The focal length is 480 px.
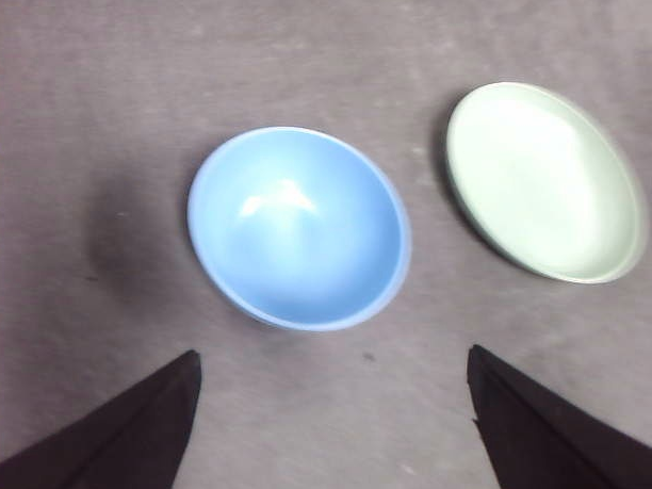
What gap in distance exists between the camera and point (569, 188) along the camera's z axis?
453 mm

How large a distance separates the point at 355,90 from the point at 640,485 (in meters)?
0.40

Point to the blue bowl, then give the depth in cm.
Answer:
(297, 227), 34.7 cm

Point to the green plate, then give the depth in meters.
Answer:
(543, 181), 0.446 meters

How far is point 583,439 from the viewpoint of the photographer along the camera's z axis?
0.08m

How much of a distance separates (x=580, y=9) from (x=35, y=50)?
0.60m

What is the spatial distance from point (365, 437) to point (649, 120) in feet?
1.62

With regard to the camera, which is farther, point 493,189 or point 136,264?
point 493,189

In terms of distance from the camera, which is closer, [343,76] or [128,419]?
[128,419]

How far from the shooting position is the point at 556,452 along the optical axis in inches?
3.15

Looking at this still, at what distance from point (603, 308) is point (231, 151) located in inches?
13.30

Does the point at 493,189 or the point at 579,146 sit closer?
the point at 493,189

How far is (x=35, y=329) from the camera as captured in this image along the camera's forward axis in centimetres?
27.9

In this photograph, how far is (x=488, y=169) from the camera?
42.8cm

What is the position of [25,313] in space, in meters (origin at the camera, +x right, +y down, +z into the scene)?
(-0.171, 0.040, 0.280)

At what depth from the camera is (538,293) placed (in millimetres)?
399

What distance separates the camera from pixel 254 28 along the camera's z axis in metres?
0.42

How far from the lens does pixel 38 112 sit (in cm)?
33.0

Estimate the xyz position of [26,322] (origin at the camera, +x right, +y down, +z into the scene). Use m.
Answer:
(-0.170, 0.044, 0.279)
